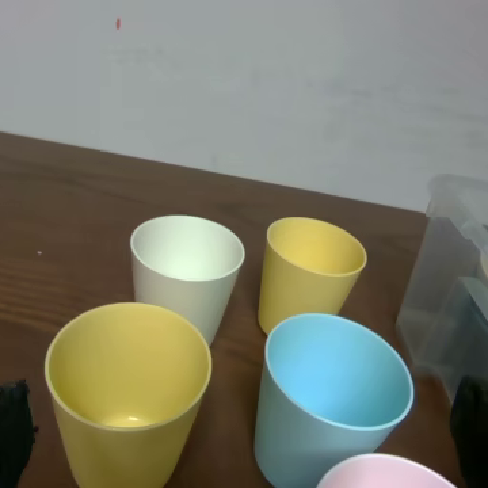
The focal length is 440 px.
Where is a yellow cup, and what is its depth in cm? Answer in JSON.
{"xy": [316, 255], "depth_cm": 35.8}
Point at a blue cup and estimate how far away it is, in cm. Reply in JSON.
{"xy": [336, 387], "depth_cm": 27.1}
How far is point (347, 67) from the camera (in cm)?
50.9
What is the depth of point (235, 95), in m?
0.540
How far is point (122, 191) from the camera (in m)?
0.519
